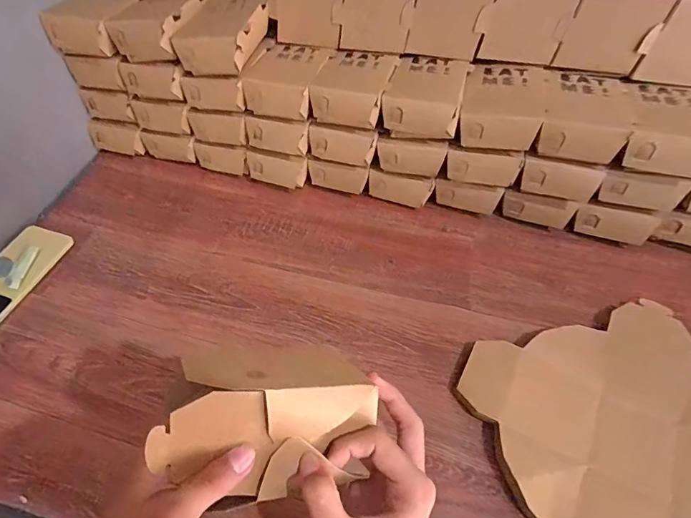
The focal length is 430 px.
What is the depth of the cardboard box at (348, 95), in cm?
58.8
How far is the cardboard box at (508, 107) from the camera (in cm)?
55.2
